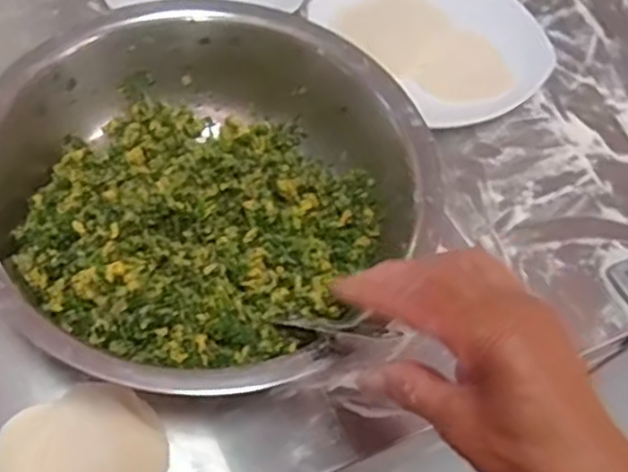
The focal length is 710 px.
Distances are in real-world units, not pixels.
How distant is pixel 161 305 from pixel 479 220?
10.14 inches

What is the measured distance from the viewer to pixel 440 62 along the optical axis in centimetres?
61.9

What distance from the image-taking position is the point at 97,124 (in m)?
0.512

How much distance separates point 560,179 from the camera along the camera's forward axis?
1.889 ft

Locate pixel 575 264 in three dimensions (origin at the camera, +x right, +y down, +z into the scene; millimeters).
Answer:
(181, 21, 536)

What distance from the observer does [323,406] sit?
1.439 feet

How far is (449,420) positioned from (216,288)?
6.17 inches

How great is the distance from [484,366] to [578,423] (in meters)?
0.043

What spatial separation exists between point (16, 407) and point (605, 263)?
414 mm

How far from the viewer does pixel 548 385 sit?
30.6 centimetres

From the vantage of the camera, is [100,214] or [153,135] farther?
[153,135]

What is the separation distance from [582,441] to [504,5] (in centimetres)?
45.0

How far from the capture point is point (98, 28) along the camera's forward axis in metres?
0.479

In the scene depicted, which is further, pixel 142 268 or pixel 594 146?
pixel 594 146

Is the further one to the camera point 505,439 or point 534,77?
point 534,77

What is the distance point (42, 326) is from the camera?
35.8 cm

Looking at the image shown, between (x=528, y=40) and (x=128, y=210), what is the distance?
38.7 cm

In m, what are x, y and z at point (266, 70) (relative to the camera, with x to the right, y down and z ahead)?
(-0.037, -0.120, 0.529)

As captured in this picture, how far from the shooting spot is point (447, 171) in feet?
1.852

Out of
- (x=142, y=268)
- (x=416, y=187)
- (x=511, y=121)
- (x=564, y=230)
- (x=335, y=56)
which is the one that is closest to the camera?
(x=142, y=268)

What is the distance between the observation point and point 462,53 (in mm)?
620

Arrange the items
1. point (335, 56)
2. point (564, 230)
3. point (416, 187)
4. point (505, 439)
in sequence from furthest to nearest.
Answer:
1. point (564, 230)
2. point (335, 56)
3. point (416, 187)
4. point (505, 439)

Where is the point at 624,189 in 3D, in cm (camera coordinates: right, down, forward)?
(22.8, -3.3, 57.9)
